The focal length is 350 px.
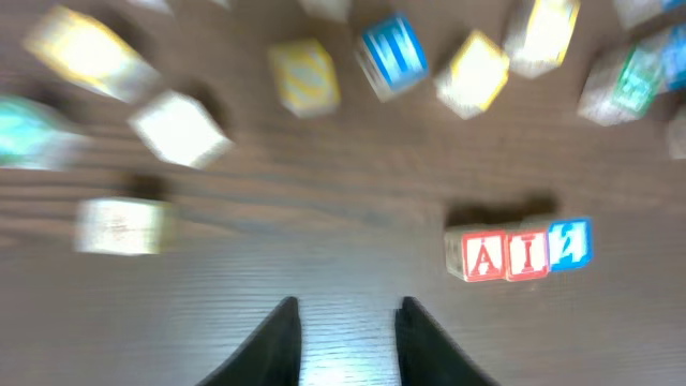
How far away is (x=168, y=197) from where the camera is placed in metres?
0.226

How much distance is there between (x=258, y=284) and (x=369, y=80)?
0.157 m

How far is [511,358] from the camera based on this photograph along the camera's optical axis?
260 millimetres

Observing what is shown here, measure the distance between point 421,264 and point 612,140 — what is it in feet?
0.583

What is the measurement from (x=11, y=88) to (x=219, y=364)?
21.7 centimetres

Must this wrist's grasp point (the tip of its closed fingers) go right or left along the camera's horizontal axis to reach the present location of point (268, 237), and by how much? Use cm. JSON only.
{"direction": "left", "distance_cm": 5.1}

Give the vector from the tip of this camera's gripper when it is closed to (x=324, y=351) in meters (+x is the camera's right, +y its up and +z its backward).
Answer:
(-0.014, -0.076, -0.146)

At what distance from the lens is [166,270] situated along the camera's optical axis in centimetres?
22.7

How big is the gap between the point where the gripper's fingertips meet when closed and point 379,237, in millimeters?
151

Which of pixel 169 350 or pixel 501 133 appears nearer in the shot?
pixel 169 350

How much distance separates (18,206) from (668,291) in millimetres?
471

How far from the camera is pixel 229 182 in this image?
230 millimetres

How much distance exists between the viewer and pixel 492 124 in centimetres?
25.3

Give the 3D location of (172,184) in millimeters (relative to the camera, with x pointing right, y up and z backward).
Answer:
(-113, 5, -226)

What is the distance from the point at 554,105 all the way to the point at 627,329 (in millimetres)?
186

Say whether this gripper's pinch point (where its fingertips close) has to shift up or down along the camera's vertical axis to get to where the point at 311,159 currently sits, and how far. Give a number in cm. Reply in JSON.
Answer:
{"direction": "up", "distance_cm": 5.7}

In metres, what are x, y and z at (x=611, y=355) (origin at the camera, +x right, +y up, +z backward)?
(0.209, -0.127, -0.271)

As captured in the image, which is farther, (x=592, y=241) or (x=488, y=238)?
(x=592, y=241)

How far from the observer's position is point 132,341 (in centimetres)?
22.5

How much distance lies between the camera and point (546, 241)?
0.746 ft

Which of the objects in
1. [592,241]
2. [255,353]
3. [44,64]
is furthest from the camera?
[592,241]

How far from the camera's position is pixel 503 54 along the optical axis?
0.250 m

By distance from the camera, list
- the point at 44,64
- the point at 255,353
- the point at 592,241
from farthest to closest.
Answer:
the point at 592,241 > the point at 44,64 > the point at 255,353

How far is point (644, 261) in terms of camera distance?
27.2cm

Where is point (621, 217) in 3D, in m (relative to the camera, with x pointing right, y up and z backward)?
(0.215, -0.019, -0.269)

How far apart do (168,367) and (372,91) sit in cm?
23.0

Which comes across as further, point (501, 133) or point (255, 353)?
point (501, 133)
